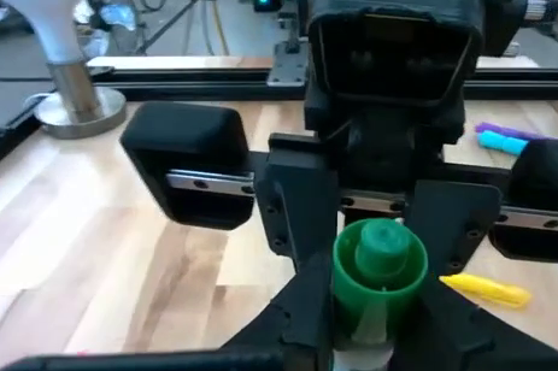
### From the viewpoint of someone facing the lens, which side is the yellow marker near (511, 296) on when compared to the green marker near (380, 254), right or left?
left

### If the green marker near (380, 254) were exchanged with the yellow marker near (511, 296), would the green marker near (380, 254) have to travel leftward in the camera's view?
no

